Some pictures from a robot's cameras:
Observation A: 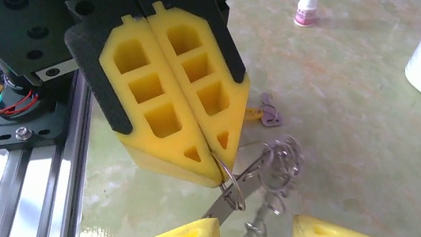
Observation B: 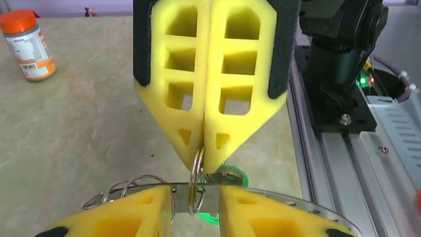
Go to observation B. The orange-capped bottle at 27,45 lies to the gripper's left.
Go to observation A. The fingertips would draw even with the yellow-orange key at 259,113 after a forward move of 25.2 cm.
